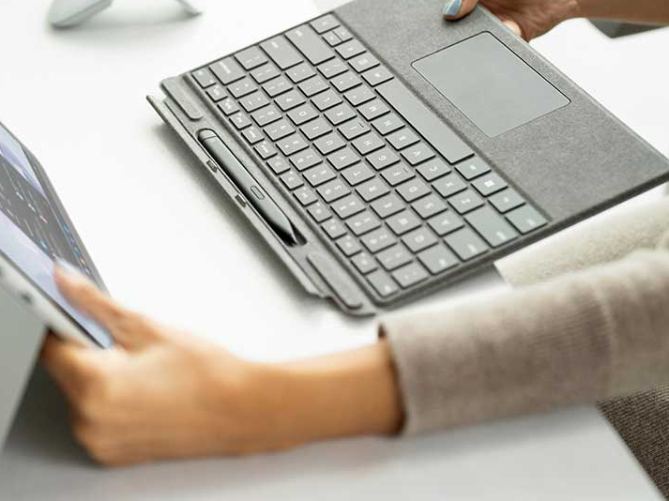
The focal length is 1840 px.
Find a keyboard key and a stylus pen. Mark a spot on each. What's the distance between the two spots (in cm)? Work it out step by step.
Keyboard key: pixel (425, 121), depth ≈ 124.0 cm
Stylus pen: pixel (250, 187), depth ≈ 121.6 cm
Gap in the image plane ≈ 12.6 cm
Depth gap = 124.0 − 121.6 = 2.4 cm
Straight-line distance = √(gap in the image plane² + depth gap²) = √(12.6² + 2.4²) = 12.8 cm
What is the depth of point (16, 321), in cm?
106.7
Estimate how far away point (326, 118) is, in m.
1.26
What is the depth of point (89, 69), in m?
1.38
